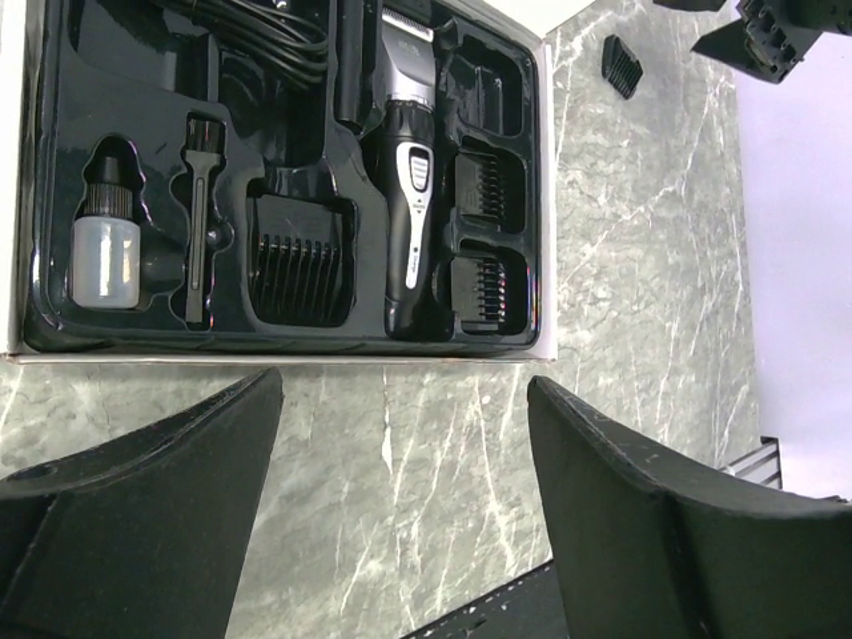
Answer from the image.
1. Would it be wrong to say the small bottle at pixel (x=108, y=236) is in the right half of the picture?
yes
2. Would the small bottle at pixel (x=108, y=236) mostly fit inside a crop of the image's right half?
no
